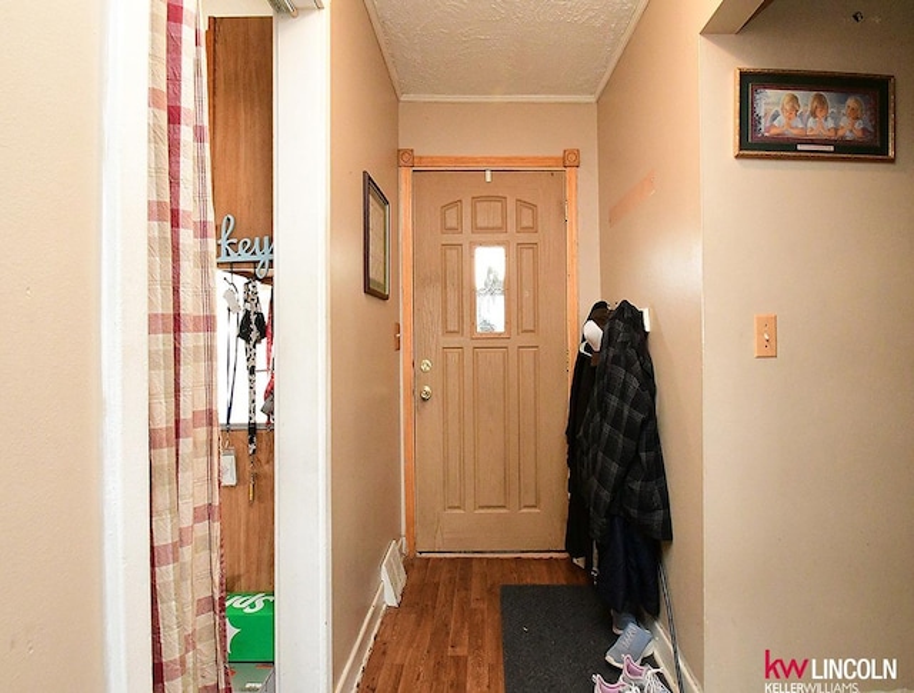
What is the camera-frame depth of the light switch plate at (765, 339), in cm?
152.3
